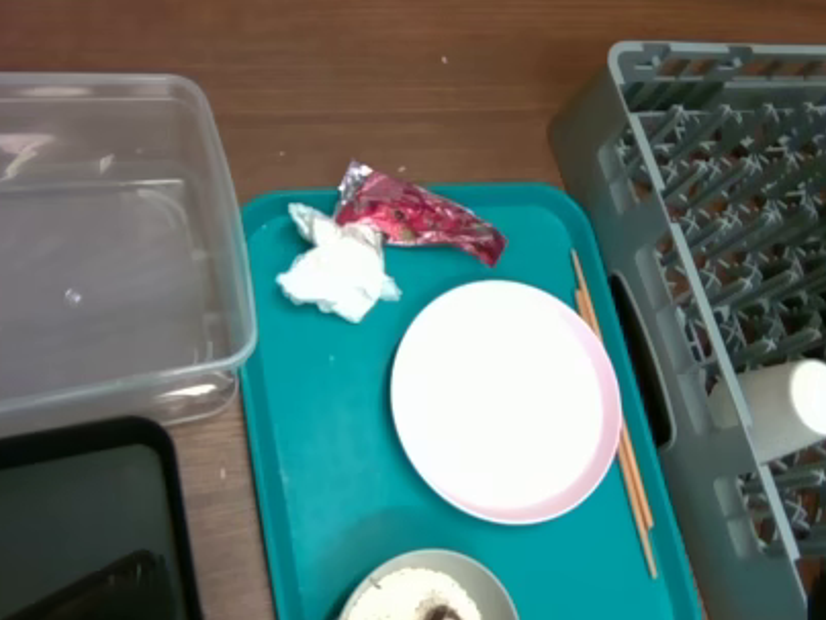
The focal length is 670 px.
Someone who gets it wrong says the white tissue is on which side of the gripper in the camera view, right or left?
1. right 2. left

1.

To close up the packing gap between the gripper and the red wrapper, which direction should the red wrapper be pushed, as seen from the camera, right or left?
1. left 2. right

2.

